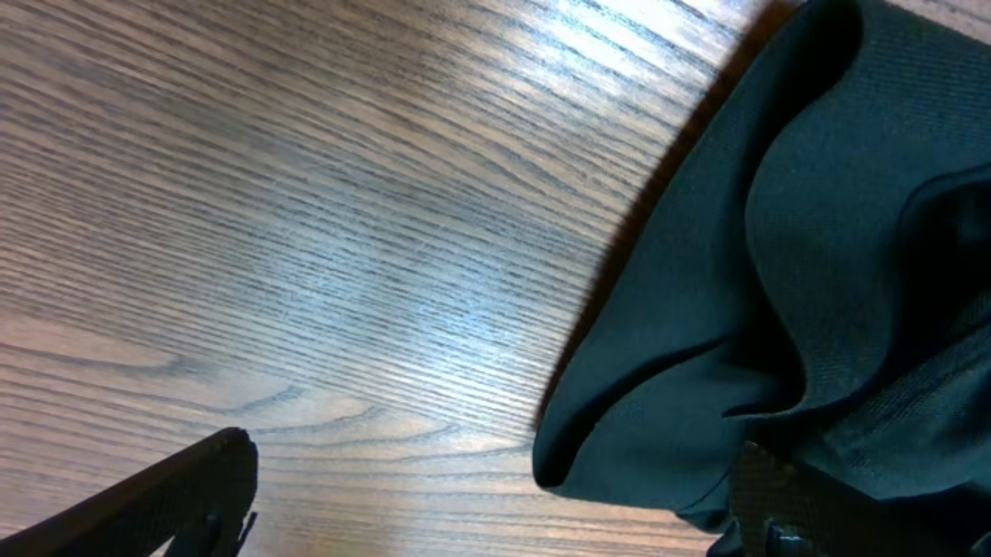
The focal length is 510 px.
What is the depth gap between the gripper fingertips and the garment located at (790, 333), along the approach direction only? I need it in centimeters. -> 7.0 centimeters.
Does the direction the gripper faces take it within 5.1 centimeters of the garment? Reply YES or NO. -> NO.
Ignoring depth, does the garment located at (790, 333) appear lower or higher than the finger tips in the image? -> Higher.
